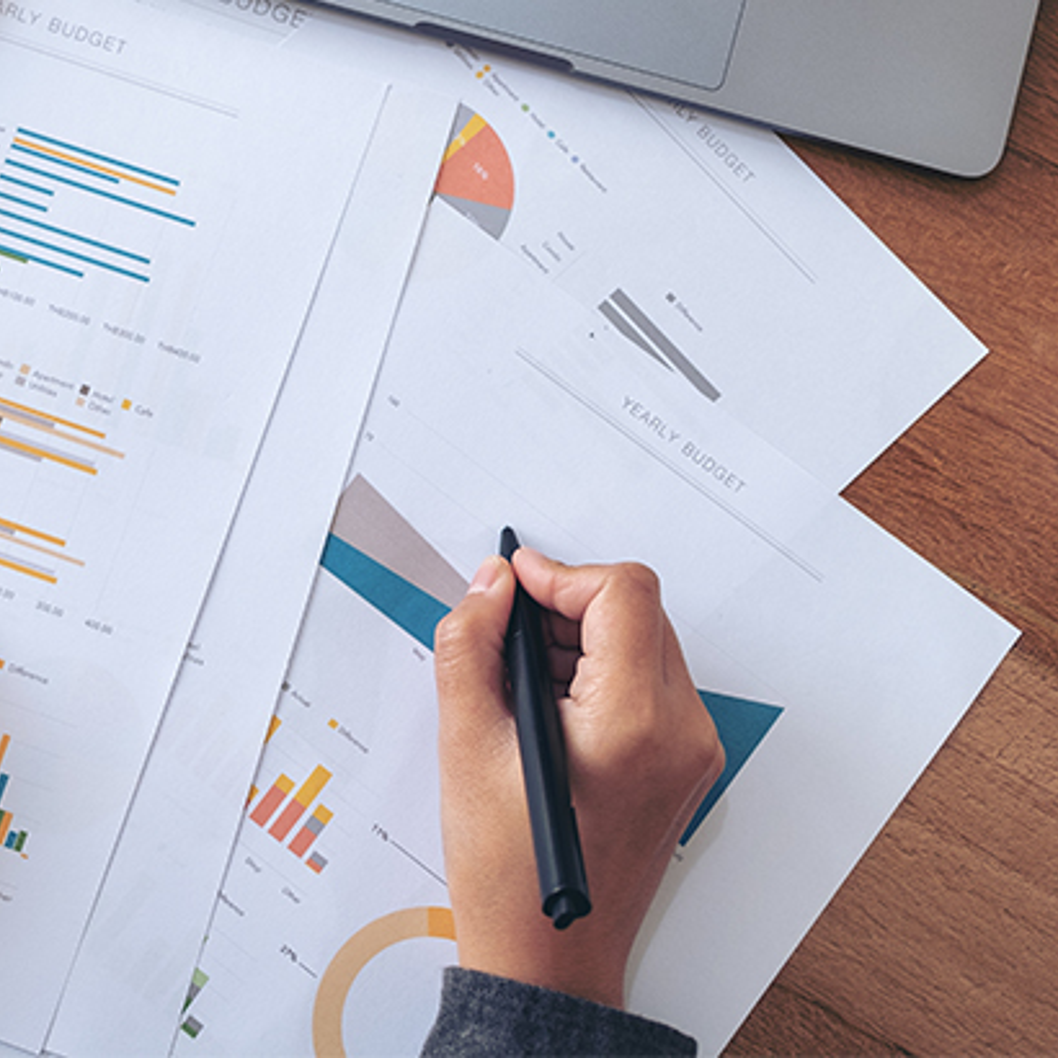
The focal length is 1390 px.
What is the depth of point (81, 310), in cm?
48.4
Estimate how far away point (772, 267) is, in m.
0.49
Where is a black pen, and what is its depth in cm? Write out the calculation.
Position in the image: (545, 759)
Edge pixels: (509, 527), (566, 925)
Size in the image = sqrt((566 - 509)**2 + (925 - 527)**2) = 402 px
Real size ~ 12.2 cm
Distance = focal length * real size / size in the image = 1390 * 12.2 / 402 = 42.2 cm
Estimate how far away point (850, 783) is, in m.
0.47
